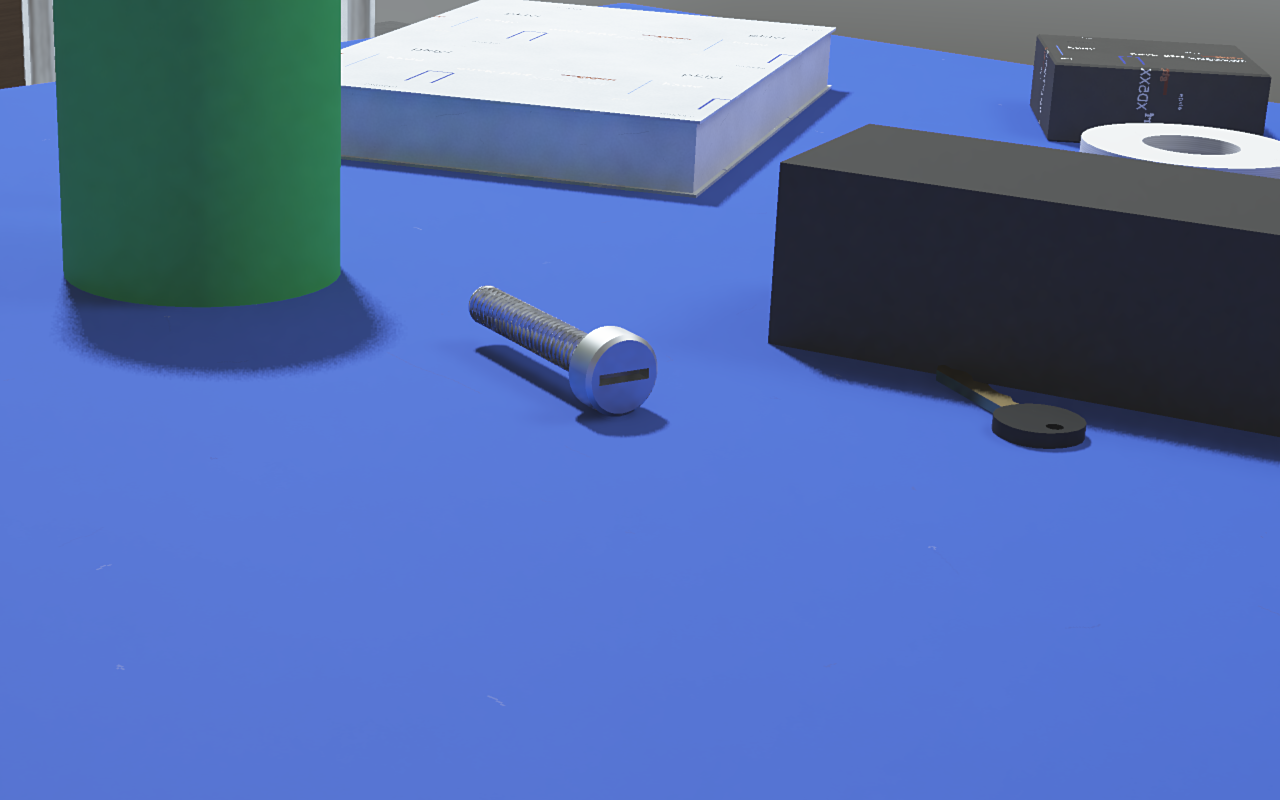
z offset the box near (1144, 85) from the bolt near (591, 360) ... 32.3 centimetres.
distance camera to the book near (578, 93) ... 71.7 centimetres.
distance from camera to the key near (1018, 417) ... 48.1 centimetres.
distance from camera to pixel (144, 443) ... 45.0 centimetres.
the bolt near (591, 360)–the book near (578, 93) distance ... 26.2 centimetres.
